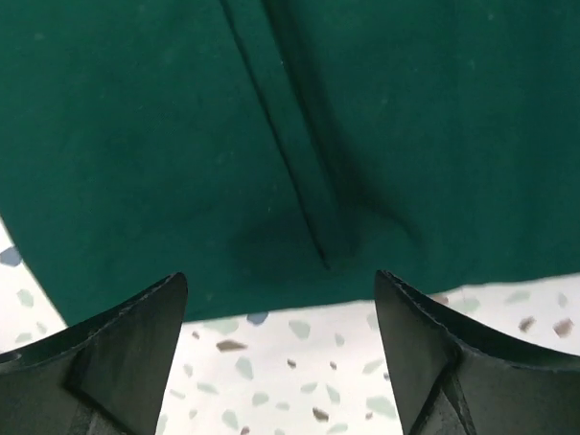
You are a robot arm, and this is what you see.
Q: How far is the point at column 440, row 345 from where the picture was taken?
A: approx. 0.082 m
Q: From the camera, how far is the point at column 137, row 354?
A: approx. 0.102 m
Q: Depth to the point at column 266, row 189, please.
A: approx. 0.167 m
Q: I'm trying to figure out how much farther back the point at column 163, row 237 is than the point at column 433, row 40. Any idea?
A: approx. 0.037 m
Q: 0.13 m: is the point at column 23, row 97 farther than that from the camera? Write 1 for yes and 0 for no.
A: 1
